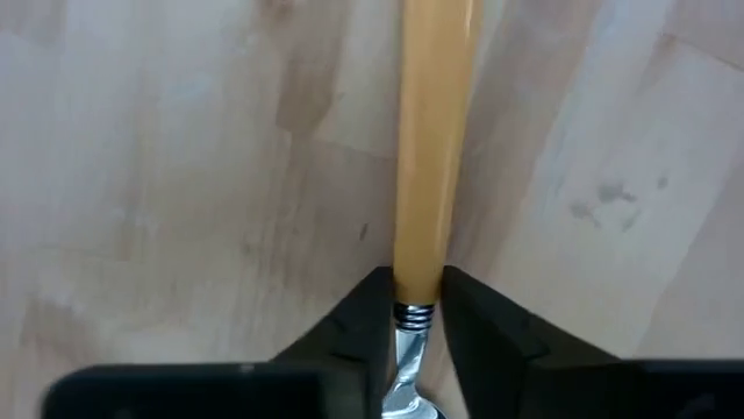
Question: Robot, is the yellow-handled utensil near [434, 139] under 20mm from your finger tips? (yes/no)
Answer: No

